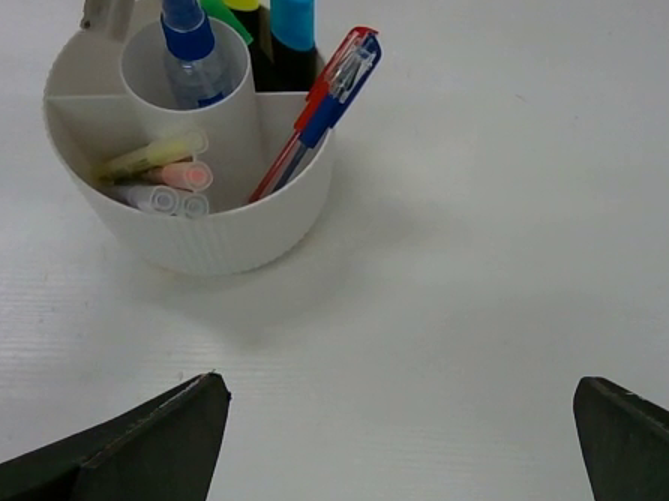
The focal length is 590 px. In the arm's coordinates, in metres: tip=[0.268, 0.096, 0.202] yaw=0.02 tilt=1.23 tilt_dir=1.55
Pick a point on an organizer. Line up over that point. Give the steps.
Organizer: pixel (96, 120)
Going straight down, the gripper lands at: (355, 473)
Offset right in the image: about -0.145 m
Offset up in the image: about 0.167 m
Image right, in the arm's axes = (cos(yaw), sin(yaw)) = (cos(0.02), sin(0.02)) = (1.000, 0.020)
Image up, in the arm's axes = (-sin(yaw), cos(yaw)) = (-0.020, 1.000)
Move = offset right * image right + offset up * image up = -0.145 * (1.000, 0.020) + 0.167 * (-0.020, 1.000) = (-0.148, 0.164) m
Target = tip + move = (0.268, 0.096) + (-0.148, 0.164) = (0.120, 0.260) m
Distance to move = sqrt((-0.148)^2 + 0.164^2) = 0.221 m
Already lined up (within 0.02 m)? 0.221 >= 0.02, so no
